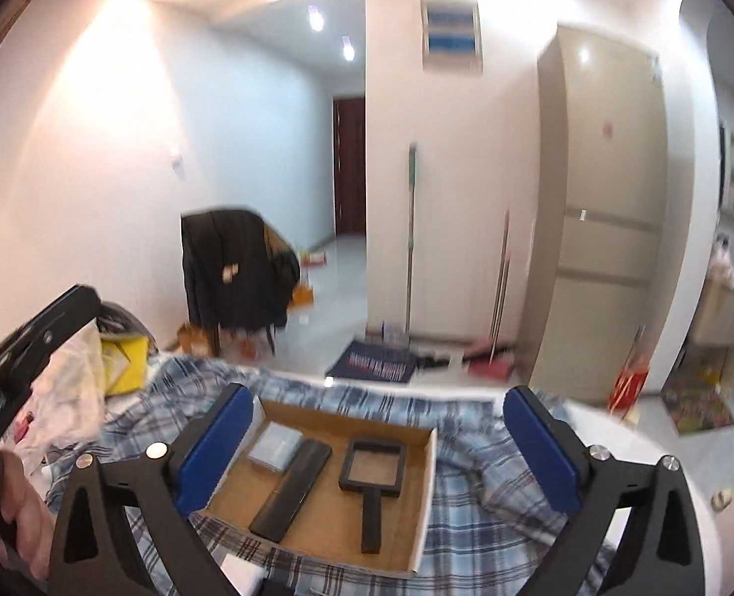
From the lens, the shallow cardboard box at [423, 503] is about 25 centimetres away.
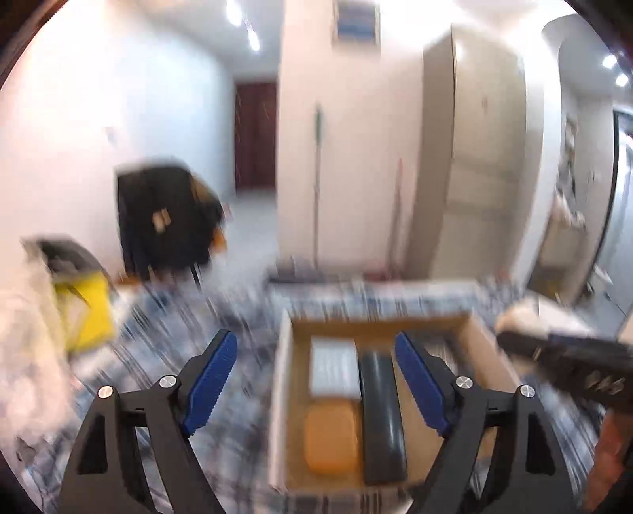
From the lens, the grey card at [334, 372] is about 22 centimetres away.
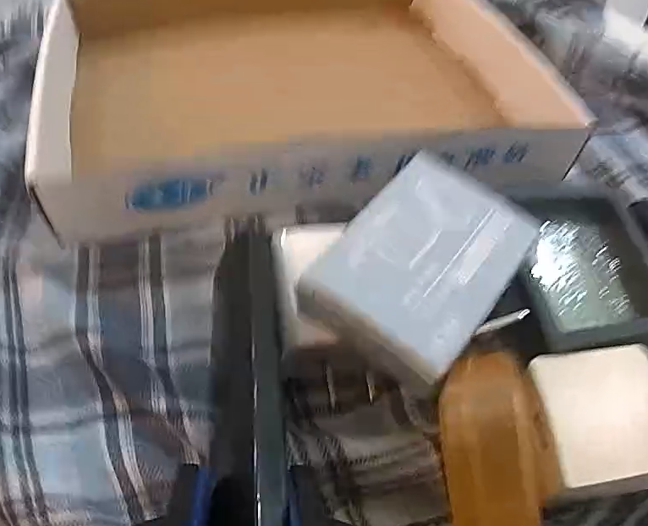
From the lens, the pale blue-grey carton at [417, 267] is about 14 centimetres away.
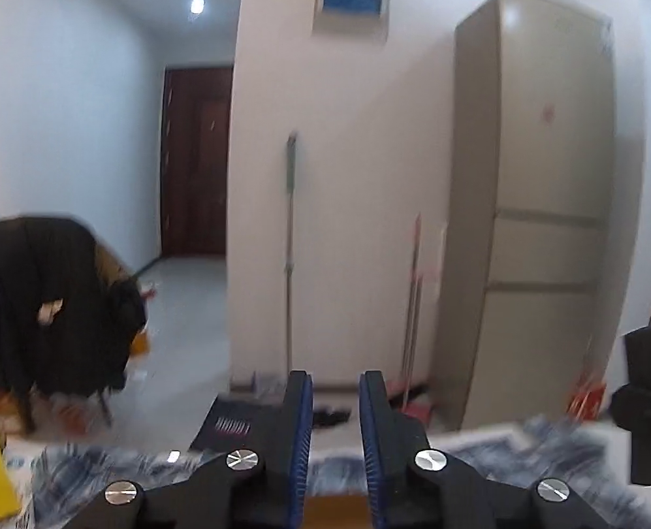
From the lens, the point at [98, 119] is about 256 centimetres away.
